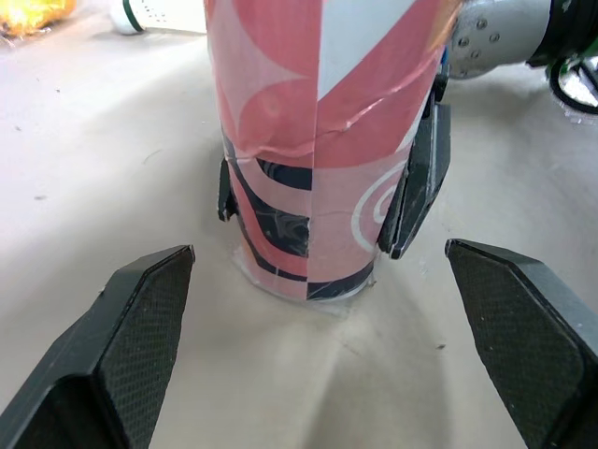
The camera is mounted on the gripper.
Along the viewing direction, how far away is the spot at (121,420)? I need it in m.
Answer:
0.06m.
Along the viewing direction, how far away is the spot at (402,284)? I need it in m.
Answer:
0.13m.
Along the viewing direction, how far away is the spot at (491,284)? I need it in m.
Answer:
0.08m.
Along the viewing direction, how far away is the spot at (92,38)? I need it in m.
Answer:
0.34m.
Along the viewing direction, how far away is the spot at (544,52)? I need it in m.
Answer:
0.22m.
Along the viewing direction, how far away is the spot at (475,191)? I need it in m.
Answer:
0.17m.
From where this photo was taken, how far away is the spot at (397,61)? I need it in m.
Answer:
0.07m.
How far do you reckon the spot at (402,284) is from the spot at (491,284)? I need it in m.
Answer:
0.05m.
